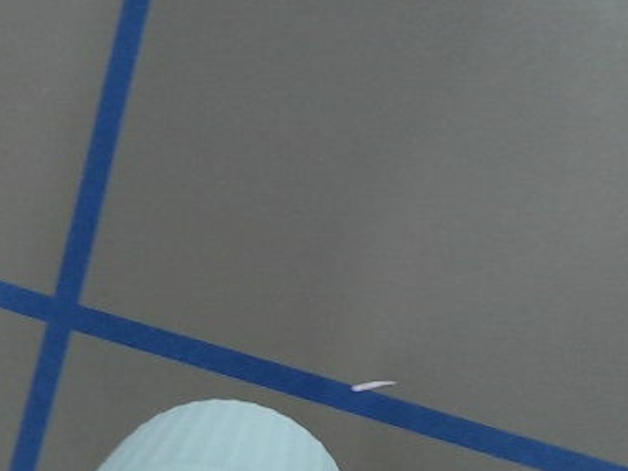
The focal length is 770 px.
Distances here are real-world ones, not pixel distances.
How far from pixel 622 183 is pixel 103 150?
0.620ft

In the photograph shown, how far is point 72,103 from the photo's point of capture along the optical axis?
0.952ft

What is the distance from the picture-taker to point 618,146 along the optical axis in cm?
27.6

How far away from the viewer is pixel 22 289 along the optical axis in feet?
0.95

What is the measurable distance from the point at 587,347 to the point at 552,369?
14 mm

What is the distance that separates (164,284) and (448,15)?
0.14m

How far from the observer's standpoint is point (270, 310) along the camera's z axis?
0.28 meters

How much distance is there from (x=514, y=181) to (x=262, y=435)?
0.501 feet

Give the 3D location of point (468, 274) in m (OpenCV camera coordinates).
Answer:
(0.056, 0.014, 0.278)

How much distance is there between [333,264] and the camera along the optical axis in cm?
28.1

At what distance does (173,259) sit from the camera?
28.5 cm

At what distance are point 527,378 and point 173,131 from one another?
0.16 metres

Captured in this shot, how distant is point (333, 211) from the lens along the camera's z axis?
0.28m

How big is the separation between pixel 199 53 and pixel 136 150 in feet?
0.14

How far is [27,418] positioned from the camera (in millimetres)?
287

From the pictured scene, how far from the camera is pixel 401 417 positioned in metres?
0.28

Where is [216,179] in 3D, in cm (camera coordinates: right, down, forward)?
(-3.6, -2.0, 28.5)

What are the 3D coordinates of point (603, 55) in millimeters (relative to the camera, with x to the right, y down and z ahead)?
(102, -63, 277)
